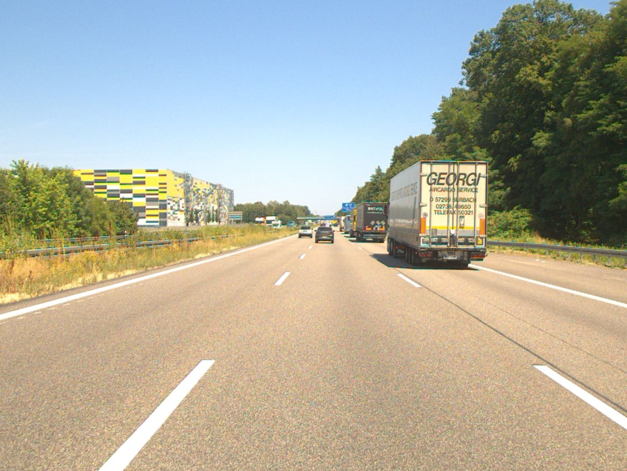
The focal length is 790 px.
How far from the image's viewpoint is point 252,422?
616 cm

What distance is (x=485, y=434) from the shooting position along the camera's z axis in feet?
19.0

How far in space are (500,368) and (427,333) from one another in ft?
9.02

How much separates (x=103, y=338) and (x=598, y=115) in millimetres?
65593

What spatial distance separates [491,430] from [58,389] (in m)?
3.91

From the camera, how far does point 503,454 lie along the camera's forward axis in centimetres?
527

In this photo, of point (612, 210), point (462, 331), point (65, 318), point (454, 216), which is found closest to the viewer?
point (462, 331)

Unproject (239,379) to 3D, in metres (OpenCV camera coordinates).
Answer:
(-0.72, 1.35, 7.81)

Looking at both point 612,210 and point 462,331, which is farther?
point 612,210

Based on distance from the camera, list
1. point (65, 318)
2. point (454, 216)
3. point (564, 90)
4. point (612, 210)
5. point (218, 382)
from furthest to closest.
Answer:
point (564, 90), point (612, 210), point (454, 216), point (65, 318), point (218, 382)

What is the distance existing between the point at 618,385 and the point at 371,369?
2.51 m

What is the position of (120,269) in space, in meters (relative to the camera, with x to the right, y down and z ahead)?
(-6.05, 1.01, 25.06)

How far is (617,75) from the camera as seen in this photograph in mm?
68049

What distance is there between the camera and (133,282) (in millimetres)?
21031

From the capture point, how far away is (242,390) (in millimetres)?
7328

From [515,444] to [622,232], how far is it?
6873 centimetres

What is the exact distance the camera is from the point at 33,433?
19.1 feet

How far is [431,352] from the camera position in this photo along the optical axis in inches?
378

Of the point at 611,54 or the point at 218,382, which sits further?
the point at 611,54

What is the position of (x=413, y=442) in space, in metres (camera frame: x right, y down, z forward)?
(0.71, 1.40, 5.61)

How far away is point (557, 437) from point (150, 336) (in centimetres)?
633

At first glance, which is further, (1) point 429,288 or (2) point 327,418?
(1) point 429,288

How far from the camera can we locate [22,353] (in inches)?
367
